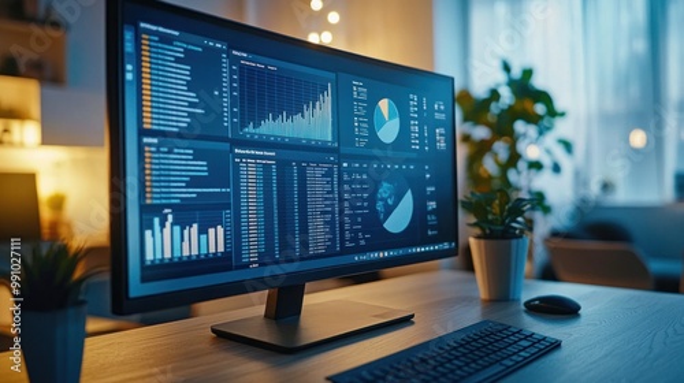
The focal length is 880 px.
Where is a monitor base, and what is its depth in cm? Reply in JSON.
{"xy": [309, 326], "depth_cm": 139.8}
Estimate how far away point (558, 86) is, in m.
3.753
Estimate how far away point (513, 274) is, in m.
1.662
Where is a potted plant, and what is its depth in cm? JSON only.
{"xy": [510, 136], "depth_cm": 309.6}
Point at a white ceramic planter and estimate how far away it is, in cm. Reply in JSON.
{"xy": [500, 267], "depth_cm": 165.9}
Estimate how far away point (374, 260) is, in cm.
149.6
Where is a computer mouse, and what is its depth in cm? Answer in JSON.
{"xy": [553, 305], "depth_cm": 153.0}
